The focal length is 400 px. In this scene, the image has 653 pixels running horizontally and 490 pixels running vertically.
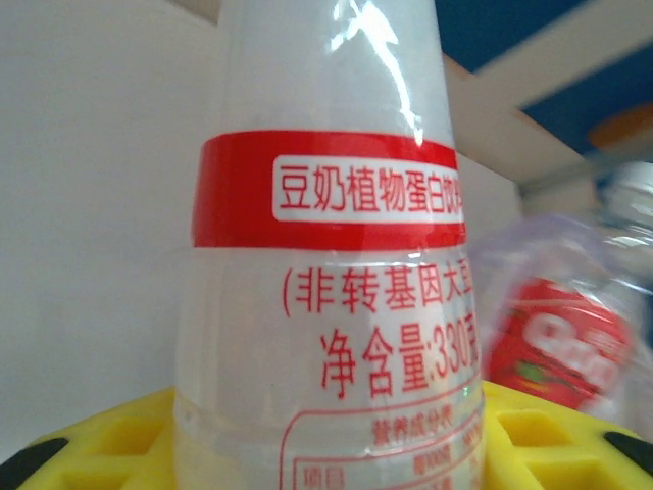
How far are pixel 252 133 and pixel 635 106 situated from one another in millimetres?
833

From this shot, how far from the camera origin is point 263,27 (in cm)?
6.7

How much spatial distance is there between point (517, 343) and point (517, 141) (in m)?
0.680

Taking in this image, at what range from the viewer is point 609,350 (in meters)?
0.191

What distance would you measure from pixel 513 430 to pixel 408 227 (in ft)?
0.139

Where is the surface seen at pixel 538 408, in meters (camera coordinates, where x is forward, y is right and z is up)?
(0.072, 0.038, -0.030)

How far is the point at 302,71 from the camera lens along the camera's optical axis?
0.064m

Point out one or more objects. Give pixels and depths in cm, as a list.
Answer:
- bin (556, 327): 19.3 cm

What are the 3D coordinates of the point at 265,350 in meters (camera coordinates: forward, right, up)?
(0.056, -0.009, -0.015)

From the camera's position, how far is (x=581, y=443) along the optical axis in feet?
0.201

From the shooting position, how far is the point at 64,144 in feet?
1.194

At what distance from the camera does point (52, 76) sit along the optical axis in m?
0.371

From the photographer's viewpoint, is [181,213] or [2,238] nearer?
[2,238]

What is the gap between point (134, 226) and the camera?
0.384 m

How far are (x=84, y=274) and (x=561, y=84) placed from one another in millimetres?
696

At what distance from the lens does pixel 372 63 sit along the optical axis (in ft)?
0.216

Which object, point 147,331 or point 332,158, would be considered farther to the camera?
point 147,331
